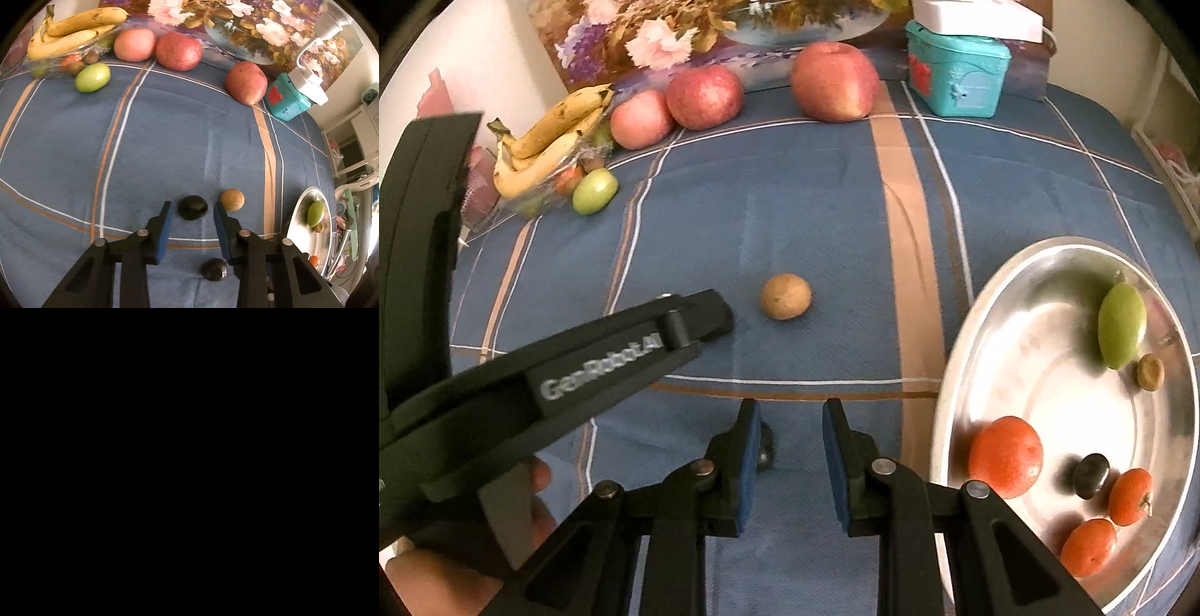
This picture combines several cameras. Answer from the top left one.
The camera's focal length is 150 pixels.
[INFO] farther from lens, the glossy green oval fruit at (93, 77) or the steel plate at (299, 213): The steel plate
[INFO] the tan round fruit at (233, 199) distance from lens: 14.1 cm
[INFO] gripper opening for the dark plum-like fruit at (193, 207): 2.9 cm
[INFO] the dark plum-like fruit at (193, 207)-the blue plaid cloth at (154, 142) closer to camera: The dark plum-like fruit
